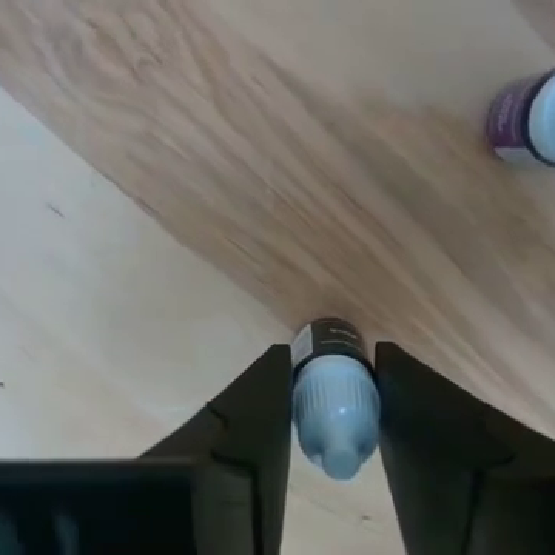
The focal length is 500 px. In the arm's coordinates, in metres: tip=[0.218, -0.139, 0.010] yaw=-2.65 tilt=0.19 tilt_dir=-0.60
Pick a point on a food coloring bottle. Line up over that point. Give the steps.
Food coloring bottle: at (333, 404)
Going straight down, the gripper lands at: (338, 369)
Gap right in the image ~ 0.000 m
Gap up in the image ~ 0.001 m
Image right, in the arm's axes = (cos(yaw), sin(yaw)) = (cos(-2.65), sin(-2.65)) = (-0.882, -0.472)
Image up, in the arm's axes = (-sin(yaw), cos(yaw)) = (0.472, -0.882)
Move = gap right * image right + gap up * image up = 0.000 * (-0.882, -0.472) + 0.001 * (0.472, -0.882) = (0.000, -0.001) m
Target = tip + move = (0.218, -0.139) + (0.000, -0.001) = (0.218, -0.140) m
Distance to move = sqrt(0.000**2 + (-0.001)**2) = 0.001 m
Lined up before the move (within 0.02 m)? 0.001 < 0.02, so yes
